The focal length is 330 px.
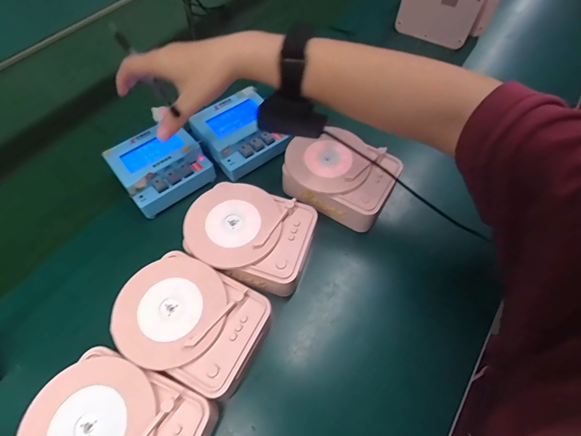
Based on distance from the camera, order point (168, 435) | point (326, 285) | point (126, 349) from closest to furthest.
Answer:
point (168, 435) < point (126, 349) < point (326, 285)

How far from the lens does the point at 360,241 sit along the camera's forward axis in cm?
40.7

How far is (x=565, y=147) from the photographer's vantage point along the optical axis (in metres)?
0.223

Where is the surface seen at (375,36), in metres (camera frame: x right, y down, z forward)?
(0.340, -0.728, 1.333)

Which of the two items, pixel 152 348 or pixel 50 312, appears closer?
pixel 152 348

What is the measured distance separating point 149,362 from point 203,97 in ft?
0.812

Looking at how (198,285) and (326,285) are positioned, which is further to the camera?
(326,285)

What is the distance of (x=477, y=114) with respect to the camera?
26.1 cm

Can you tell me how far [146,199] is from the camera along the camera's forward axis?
39.6cm

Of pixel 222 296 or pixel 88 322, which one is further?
pixel 88 322

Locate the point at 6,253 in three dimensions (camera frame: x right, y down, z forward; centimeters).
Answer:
(-44.7, 5.5, 52.4)

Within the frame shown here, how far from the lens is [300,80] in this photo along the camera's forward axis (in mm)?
316

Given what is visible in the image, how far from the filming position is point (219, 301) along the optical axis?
31.2 centimetres

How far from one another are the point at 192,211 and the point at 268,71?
0.163m

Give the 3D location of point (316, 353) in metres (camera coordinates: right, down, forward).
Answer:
(0.026, 0.137, 0.336)

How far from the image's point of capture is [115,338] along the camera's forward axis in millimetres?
293

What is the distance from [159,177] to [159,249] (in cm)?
12.8

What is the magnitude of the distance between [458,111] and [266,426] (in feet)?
1.063

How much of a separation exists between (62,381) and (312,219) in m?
0.268

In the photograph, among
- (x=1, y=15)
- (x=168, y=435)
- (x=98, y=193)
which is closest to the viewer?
(x=168, y=435)

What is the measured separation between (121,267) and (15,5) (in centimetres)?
66.4

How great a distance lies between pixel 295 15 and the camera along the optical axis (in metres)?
0.736

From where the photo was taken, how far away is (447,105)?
0.923 ft
